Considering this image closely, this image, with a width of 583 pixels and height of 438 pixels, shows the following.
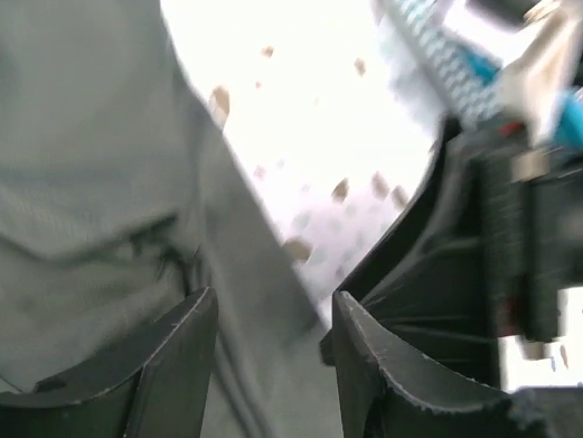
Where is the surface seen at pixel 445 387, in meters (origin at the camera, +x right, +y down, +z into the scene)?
(0.025, 0.028, 0.070)

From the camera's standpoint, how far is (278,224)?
266 millimetres

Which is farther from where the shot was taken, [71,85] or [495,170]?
[71,85]

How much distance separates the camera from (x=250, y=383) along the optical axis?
8.43 inches

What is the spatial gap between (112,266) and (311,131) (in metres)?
0.16

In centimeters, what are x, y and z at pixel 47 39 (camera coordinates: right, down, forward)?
(-12.1, -8.9, 21.7)

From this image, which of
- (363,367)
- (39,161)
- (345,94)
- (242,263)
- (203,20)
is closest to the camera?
(363,367)

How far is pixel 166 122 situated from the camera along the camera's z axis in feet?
0.79

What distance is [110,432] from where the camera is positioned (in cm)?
6.2

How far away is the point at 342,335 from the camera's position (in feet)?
0.40

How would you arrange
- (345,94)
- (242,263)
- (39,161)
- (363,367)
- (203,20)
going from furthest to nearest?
(345,94) > (203,20) > (242,263) > (39,161) > (363,367)

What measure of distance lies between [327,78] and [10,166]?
219mm

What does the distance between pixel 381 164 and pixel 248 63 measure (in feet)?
0.41

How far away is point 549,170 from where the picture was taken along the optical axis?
14.6 cm

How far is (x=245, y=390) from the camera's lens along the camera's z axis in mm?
213

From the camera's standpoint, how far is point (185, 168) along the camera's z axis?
0.786ft

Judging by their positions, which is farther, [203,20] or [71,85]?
[203,20]

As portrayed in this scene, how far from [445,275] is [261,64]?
0.632 feet

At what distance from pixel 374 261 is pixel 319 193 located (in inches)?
2.87

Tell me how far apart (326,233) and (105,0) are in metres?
0.18

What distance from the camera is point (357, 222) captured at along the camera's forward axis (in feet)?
1.00

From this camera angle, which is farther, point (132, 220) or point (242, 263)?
point (242, 263)

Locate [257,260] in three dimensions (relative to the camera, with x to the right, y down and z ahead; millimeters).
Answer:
(-19, 24, 250)
